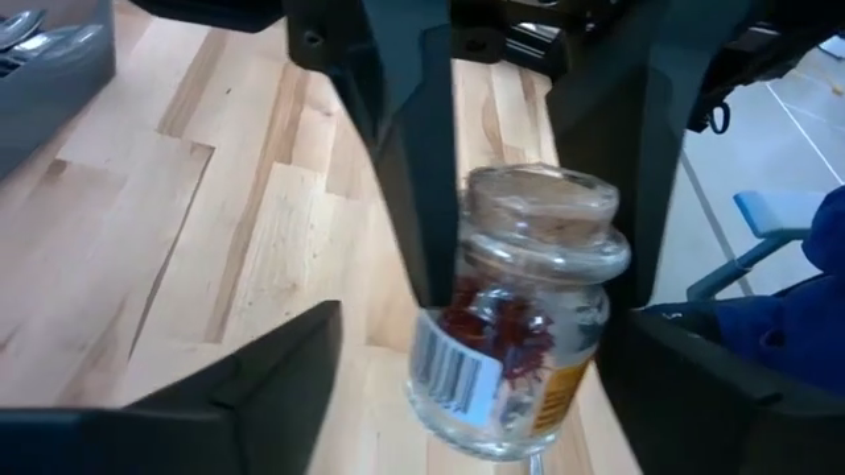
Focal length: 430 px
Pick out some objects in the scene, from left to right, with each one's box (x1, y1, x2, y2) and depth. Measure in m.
gray bin: [0, 0, 116, 179], 0.265 m
metal spoon: [3, 25, 81, 66], 0.287 m
light blue chair: [687, 191, 825, 301], 0.713 m

